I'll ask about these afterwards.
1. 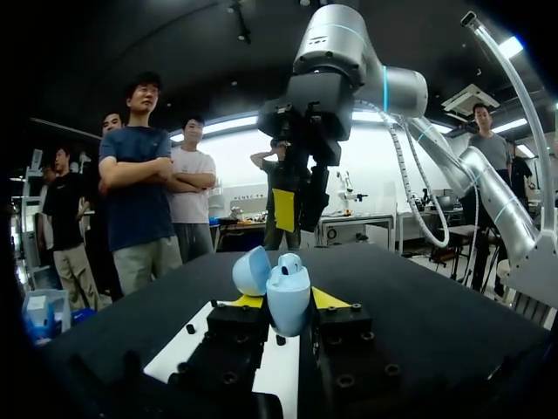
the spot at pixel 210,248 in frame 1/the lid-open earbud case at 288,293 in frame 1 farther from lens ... the spot at pixel 210,248 in frame 1
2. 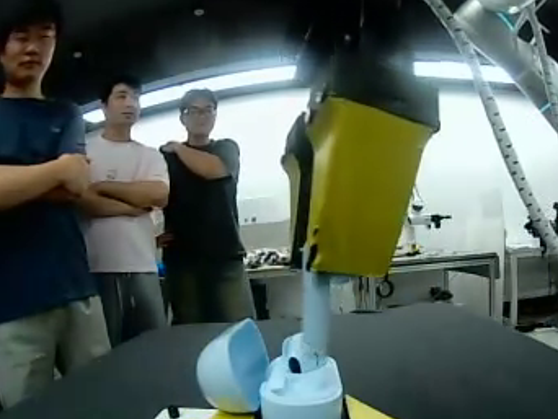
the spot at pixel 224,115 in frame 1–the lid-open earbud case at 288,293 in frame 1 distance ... 12 feet
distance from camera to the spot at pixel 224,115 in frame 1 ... 9 feet
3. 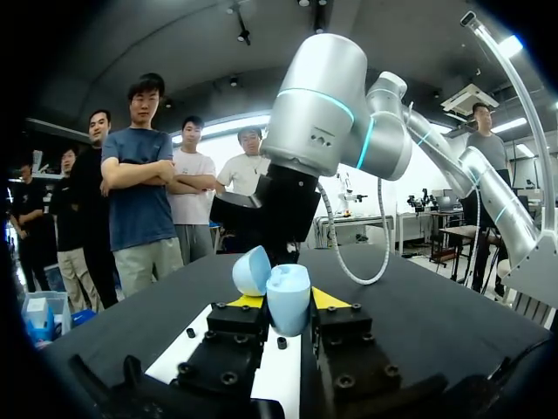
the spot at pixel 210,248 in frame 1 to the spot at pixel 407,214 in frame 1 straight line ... 9 feet
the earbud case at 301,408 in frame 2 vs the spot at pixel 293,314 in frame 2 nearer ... the earbud case at 301,408 in frame 2
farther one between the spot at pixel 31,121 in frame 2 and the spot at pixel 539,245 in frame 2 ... the spot at pixel 539,245 in frame 2
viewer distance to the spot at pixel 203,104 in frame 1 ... 9 feet
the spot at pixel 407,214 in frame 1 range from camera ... 8 feet
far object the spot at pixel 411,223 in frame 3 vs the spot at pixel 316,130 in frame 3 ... the spot at pixel 411,223 in frame 3
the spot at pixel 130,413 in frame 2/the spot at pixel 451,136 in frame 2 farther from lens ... the spot at pixel 451,136 in frame 2
